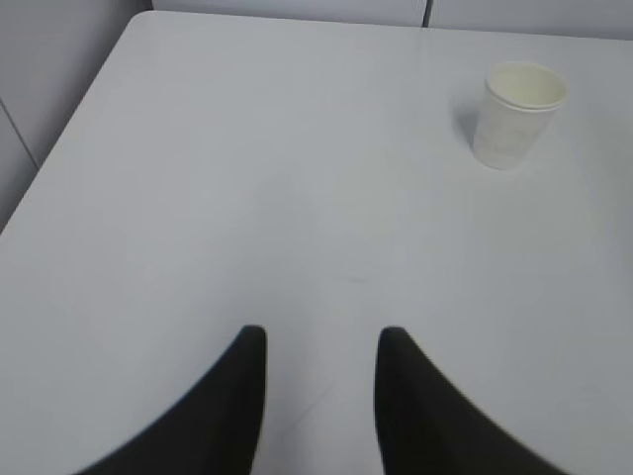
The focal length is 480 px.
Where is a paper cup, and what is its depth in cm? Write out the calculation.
Position in the image: (526, 93)
Edges: (485, 94), (540, 133)
Apparent span = sqrt((540 - 485)**2 + (133 - 94)**2) = 67 px
True span ~ 6.3 cm
Distance from the camera = focal length * true span / apparent span = 480 * 6.3 / 67 = 45.1 cm
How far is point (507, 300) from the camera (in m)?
0.398
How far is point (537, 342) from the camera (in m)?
0.375
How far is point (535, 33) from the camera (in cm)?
67.7
